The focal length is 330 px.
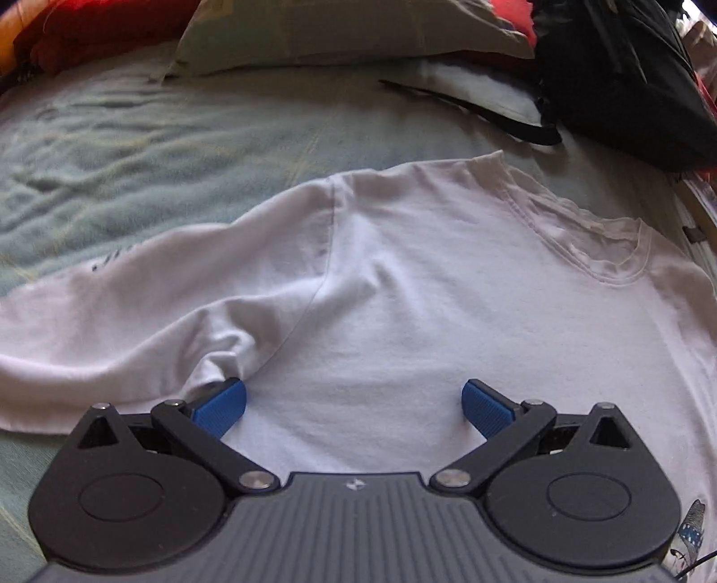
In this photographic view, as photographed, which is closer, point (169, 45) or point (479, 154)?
point (479, 154)

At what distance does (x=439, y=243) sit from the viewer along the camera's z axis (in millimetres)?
195

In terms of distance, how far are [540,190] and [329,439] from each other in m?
0.245

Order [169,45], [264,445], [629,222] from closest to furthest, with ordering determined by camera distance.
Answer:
[264,445] < [629,222] < [169,45]

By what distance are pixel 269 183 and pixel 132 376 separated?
15.0 cm

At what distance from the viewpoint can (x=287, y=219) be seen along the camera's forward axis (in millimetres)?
173

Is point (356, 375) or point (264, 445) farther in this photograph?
point (356, 375)

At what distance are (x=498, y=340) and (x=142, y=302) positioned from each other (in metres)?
0.188

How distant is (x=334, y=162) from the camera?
0.229 metres

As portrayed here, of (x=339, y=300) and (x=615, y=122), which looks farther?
(x=615, y=122)

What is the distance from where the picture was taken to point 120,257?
15.3cm

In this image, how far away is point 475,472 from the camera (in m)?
0.063

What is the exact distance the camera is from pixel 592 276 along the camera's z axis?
199 mm

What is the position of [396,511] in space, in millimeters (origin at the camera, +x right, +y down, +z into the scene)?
(8, 38, 52)

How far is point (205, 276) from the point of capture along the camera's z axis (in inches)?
6.09

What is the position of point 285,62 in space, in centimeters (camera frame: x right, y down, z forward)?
(-8.0, -27.5, 30.7)

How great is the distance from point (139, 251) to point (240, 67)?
29.5cm

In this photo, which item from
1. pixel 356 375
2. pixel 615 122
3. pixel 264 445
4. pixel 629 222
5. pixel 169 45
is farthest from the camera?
pixel 169 45

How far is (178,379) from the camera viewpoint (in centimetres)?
12.9

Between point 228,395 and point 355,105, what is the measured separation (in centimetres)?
27.4

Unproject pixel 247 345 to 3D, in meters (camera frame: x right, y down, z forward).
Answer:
(-0.047, 0.019, 0.141)

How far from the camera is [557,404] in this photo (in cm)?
15.0

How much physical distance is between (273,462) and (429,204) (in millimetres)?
178
